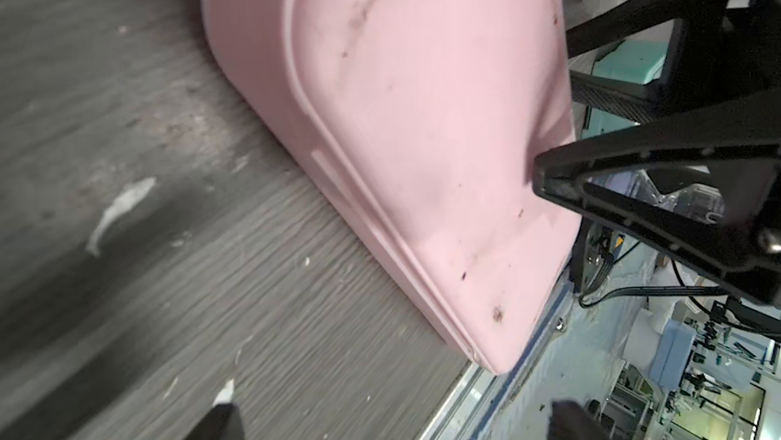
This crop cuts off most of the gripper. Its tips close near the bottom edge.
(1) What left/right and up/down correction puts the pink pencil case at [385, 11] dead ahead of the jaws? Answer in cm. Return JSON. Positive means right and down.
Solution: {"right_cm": 0, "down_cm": -7}
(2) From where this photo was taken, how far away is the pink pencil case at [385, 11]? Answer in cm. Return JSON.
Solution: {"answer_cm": 8}
